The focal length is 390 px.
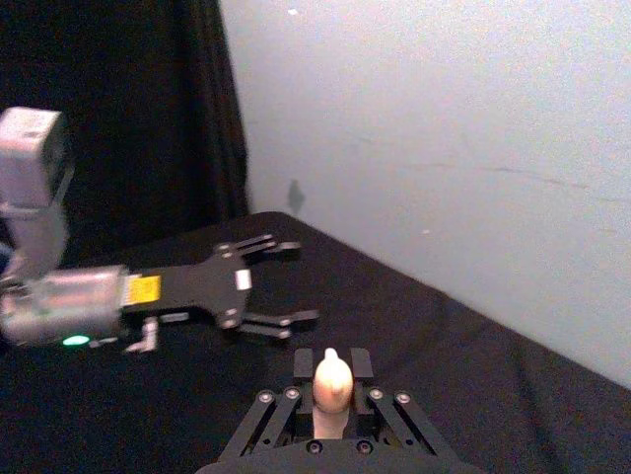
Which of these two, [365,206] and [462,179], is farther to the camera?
[365,206]

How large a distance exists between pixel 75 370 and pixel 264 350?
0.210 meters

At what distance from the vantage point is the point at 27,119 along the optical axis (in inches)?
7.80

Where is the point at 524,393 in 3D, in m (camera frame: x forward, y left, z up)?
(0.355, -0.194, -0.144)

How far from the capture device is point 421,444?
0.385 feet

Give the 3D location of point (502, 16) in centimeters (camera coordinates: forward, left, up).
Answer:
(36.0, -17.7, 20.7)

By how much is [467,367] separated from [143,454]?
12.22 inches

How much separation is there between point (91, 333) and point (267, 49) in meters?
0.601

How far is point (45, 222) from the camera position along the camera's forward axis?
22.5 centimetres

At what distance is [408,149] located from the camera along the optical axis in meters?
0.502

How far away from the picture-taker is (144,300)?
0.294 metres

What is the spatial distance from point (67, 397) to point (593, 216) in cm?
53.4

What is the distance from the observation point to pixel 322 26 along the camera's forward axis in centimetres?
57.0

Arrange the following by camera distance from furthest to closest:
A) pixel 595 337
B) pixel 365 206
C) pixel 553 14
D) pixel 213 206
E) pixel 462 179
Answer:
pixel 213 206, pixel 365 206, pixel 462 179, pixel 595 337, pixel 553 14

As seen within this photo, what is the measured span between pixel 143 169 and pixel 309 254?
1.460 ft

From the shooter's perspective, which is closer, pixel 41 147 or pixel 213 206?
pixel 41 147

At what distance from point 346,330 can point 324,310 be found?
5.1 centimetres

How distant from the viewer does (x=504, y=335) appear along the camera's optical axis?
42.7 cm

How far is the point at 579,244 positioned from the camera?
0.362 m

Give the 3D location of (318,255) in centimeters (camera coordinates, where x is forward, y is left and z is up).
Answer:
(64.1, -0.8, -2.9)

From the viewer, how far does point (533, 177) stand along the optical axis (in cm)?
38.0

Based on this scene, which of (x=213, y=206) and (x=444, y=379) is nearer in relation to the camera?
(x=444, y=379)

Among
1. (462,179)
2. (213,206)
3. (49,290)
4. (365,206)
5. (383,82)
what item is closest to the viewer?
(49,290)
